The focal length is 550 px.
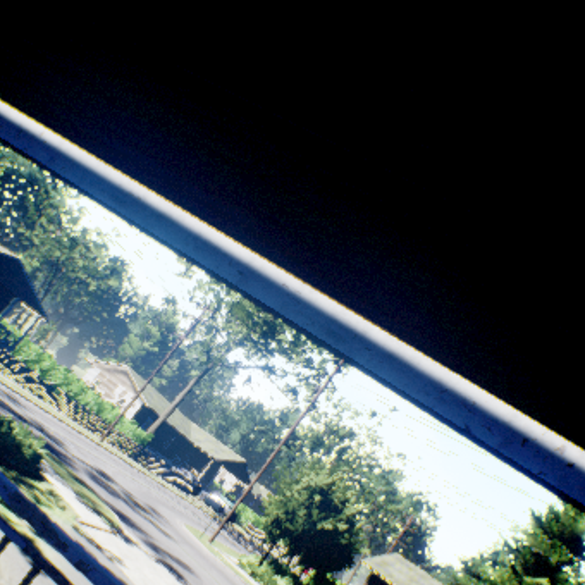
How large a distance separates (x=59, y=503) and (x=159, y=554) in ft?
14.1

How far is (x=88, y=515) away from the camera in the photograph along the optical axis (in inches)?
525

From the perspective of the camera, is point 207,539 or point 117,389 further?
point 117,389

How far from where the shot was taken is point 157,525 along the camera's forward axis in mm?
20254

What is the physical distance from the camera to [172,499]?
1347 inches

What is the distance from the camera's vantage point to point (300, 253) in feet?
12.4

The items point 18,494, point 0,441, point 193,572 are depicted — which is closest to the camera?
point 18,494

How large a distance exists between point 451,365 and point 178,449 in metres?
64.6

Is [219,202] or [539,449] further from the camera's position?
[219,202]

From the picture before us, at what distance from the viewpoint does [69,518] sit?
1211cm

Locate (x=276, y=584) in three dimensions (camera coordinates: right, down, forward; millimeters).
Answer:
(-809, 14046, 24935)

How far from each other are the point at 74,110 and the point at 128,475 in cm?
2792

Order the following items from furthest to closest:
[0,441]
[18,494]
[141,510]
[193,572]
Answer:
[141,510]
[193,572]
[0,441]
[18,494]

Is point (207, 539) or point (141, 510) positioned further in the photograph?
point (207, 539)

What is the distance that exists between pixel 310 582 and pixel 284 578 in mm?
9060

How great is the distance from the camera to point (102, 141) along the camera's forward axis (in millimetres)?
4358

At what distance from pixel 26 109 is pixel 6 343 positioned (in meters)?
41.5

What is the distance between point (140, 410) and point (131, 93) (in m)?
57.3

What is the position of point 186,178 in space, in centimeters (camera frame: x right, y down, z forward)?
(-76, -78, 393)

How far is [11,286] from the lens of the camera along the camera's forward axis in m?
39.7

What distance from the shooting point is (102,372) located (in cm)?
6146

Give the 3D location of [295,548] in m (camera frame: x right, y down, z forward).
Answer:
(0.09, 12.87, 26.41)

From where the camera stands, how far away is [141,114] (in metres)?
3.58
